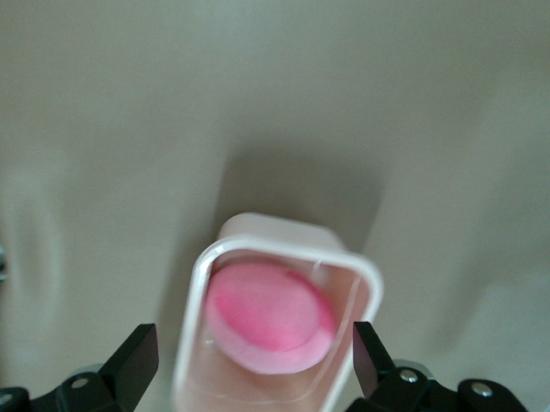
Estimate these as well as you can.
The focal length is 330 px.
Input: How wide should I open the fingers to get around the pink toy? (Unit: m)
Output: ~0.167 meters
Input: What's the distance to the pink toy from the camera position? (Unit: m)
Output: ~0.418 meters
